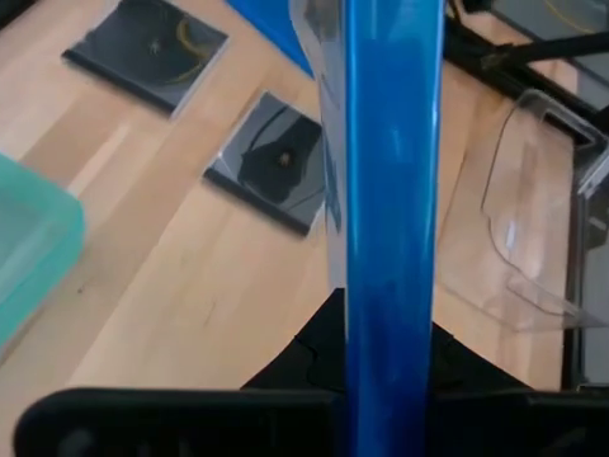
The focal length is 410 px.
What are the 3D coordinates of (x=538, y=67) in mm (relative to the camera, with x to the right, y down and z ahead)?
(404, -277, 706)

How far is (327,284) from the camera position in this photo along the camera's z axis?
16.71 inches

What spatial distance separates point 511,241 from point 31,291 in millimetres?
534

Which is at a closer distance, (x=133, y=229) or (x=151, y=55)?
(x=133, y=229)

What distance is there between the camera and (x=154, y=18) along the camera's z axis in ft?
1.57

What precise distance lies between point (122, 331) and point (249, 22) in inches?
16.14

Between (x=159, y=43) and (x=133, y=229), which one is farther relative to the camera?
(x=159, y=43)

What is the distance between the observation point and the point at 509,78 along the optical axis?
25.44 inches

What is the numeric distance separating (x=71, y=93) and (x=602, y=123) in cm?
72.6

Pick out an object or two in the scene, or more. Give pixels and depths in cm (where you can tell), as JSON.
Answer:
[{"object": "clear tray", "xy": [536, 210]}, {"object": "held case", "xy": [392, 191], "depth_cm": 6.0}]

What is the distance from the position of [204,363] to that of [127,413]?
34.5 centimetres

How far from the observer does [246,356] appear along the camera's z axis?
37.1 cm

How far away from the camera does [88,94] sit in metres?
0.42

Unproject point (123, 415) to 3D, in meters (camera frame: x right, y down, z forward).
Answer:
(-0.016, 0.016, 0.035)

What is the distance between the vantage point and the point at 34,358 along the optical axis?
0.32m

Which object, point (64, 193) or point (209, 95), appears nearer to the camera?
point (64, 193)

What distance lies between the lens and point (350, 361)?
62 mm

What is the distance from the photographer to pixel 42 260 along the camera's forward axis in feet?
1.11
